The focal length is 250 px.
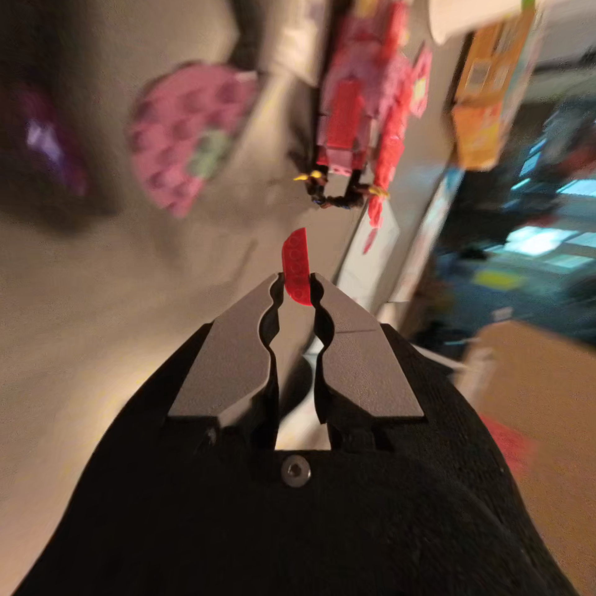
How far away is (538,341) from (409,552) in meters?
0.489

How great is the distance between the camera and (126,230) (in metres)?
0.101

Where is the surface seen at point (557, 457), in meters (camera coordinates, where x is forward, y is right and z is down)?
(0.350, 0.363, 0.223)

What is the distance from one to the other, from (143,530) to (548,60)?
375.3 cm

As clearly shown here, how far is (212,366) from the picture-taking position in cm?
7.8

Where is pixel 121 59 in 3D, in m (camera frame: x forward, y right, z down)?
(0.085, -0.060, -0.081)

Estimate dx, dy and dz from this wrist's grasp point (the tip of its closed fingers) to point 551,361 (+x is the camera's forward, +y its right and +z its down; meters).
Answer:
(0.220, 0.379, 0.109)

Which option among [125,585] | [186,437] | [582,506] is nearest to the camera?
[125,585]

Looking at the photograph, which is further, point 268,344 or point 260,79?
point 268,344

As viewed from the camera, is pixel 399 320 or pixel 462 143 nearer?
pixel 462 143

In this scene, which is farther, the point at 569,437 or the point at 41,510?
the point at 569,437

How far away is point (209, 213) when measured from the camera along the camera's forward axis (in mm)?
127

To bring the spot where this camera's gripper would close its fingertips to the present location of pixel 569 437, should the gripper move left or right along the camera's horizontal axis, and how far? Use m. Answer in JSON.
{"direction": "right", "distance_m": 0.382}

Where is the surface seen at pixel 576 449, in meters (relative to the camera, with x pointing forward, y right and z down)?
(0.347, 0.387, 0.210)

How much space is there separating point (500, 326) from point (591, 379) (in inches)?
5.07

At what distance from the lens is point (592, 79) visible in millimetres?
2247

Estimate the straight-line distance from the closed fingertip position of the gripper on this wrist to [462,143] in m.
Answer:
0.497

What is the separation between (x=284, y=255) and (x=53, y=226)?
90 millimetres

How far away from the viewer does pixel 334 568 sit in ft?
0.128

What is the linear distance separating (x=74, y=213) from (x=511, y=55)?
1.624 feet

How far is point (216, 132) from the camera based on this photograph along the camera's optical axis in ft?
0.243

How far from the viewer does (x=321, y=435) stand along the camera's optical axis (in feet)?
1.382

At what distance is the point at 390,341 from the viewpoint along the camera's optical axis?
8.8cm

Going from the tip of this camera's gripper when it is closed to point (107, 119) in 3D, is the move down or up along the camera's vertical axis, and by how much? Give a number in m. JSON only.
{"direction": "up", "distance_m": 0.049}

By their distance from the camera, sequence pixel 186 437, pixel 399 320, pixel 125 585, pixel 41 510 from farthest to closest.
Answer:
pixel 399 320 → pixel 41 510 → pixel 186 437 → pixel 125 585

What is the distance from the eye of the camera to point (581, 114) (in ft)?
8.197
